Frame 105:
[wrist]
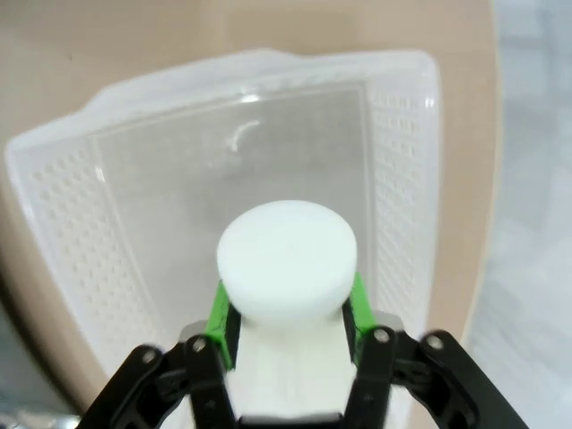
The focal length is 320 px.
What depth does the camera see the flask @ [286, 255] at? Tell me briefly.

11.7 cm from the camera.

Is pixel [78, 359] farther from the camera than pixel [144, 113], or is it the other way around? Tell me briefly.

pixel [78, 359]

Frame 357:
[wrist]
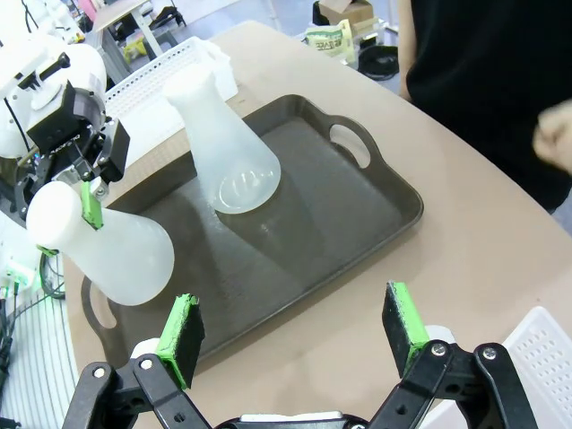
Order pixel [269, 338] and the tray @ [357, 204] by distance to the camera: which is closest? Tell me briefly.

The closer one is pixel [269, 338].

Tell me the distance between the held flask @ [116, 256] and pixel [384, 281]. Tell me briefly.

Around 25.5 cm, point to point.

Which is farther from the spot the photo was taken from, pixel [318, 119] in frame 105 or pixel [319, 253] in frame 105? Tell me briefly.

pixel [318, 119] in frame 105

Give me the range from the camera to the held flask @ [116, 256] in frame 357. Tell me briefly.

Estimated at 25.9 cm.

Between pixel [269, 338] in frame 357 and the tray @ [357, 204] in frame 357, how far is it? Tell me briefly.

I'd say 17.4 cm.

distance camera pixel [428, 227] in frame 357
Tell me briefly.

32.9 cm.

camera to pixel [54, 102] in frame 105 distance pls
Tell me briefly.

About 18.1 cm.

